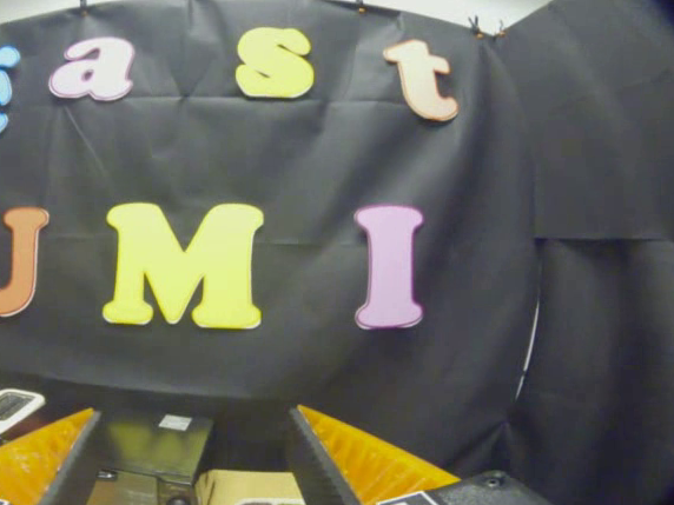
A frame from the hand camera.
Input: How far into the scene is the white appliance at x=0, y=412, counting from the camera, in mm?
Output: 454 mm.
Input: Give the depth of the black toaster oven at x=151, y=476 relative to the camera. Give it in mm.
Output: 380 mm.
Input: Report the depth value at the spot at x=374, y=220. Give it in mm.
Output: 833 mm.
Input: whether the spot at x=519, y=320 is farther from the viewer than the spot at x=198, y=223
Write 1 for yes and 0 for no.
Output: 1
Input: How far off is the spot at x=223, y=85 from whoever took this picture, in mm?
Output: 786 mm.
